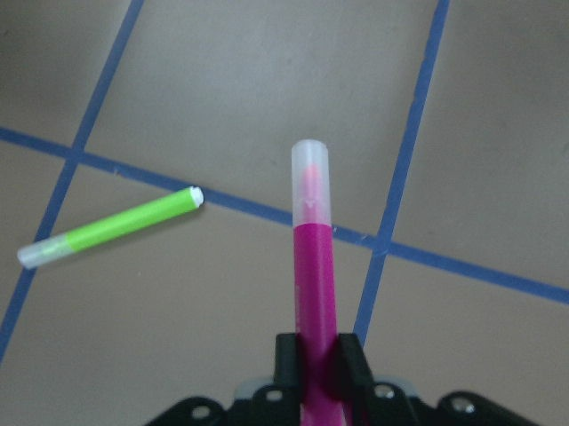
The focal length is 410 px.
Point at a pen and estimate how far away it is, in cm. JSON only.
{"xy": [137, 217], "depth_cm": 29.0}
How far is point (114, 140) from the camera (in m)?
0.315
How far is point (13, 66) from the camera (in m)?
0.328
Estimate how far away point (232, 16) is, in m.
0.333
